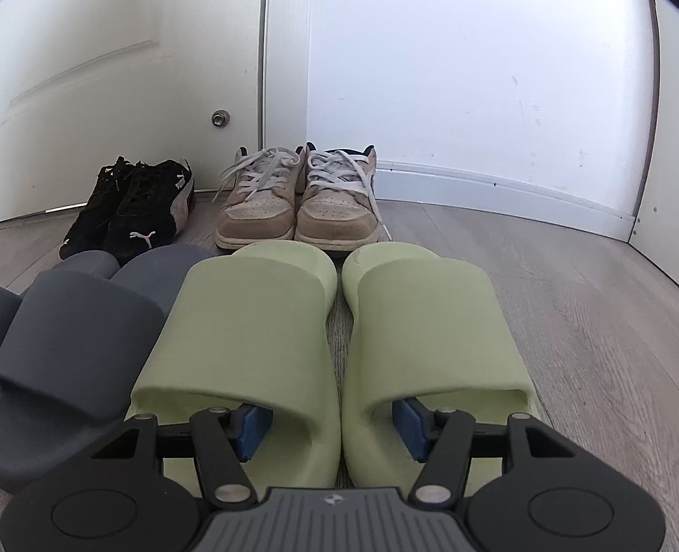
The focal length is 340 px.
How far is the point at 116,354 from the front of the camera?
153 mm

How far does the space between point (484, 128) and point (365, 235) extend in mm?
357

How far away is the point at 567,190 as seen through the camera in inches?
21.72

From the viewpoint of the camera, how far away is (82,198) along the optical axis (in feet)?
1.76

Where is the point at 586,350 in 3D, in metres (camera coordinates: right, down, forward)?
(0.221, 0.060, 0.237)

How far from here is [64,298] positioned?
15.3 cm

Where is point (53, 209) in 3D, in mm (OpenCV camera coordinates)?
(-623, -169, 536)

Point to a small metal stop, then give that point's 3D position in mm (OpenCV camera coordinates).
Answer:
[219, 117], at (-194, -264, 488)

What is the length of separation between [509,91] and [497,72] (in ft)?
0.13

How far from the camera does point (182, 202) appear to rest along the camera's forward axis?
1.381 feet

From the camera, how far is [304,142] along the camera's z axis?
519 millimetres

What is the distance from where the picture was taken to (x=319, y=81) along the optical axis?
0.47m

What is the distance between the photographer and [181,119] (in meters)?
0.49

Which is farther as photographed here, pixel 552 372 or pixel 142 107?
pixel 142 107

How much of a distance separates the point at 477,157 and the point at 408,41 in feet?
0.77

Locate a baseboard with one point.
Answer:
[492, 184]

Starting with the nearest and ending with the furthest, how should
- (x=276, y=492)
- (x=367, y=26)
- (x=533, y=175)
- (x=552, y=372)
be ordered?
(x=276, y=492)
(x=552, y=372)
(x=367, y=26)
(x=533, y=175)

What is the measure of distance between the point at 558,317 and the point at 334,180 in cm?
28.7

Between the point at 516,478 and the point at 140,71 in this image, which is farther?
the point at 140,71
